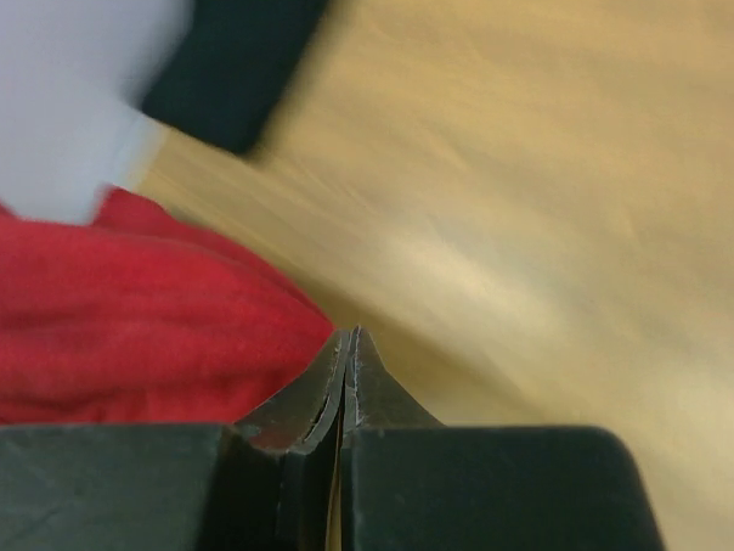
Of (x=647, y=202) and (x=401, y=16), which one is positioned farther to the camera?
(x=401, y=16)

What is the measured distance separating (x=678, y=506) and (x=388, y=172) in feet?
1.101

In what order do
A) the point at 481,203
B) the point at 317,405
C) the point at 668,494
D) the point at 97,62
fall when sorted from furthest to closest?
the point at 97,62 → the point at 481,203 → the point at 668,494 → the point at 317,405

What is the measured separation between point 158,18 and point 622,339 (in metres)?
0.650

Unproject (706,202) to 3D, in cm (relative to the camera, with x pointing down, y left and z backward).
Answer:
(-5.1, -23.7, -33.1)

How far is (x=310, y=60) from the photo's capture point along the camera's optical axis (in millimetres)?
510

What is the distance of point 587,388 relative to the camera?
1.124ft

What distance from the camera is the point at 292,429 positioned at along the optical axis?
7.4cm

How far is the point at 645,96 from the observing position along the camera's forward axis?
1.182ft

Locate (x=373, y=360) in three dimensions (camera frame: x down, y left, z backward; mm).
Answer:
(20, -2, -116)

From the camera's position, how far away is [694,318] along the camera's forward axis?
32.2 cm

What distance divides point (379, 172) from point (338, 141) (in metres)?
0.060

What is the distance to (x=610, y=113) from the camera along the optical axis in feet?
1.209

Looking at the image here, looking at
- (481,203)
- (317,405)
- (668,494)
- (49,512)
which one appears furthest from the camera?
(481,203)

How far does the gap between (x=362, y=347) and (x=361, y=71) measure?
413mm

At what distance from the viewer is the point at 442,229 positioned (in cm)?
41.2

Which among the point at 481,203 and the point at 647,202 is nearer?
the point at 647,202

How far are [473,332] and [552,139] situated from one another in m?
0.168

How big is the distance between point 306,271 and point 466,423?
0.661ft

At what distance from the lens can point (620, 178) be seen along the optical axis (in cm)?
35.8

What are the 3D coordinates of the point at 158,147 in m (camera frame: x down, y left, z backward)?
(-0.158, 0.257, -0.591)

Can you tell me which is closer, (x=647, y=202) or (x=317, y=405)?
(x=317, y=405)

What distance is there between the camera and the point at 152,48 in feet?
2.006
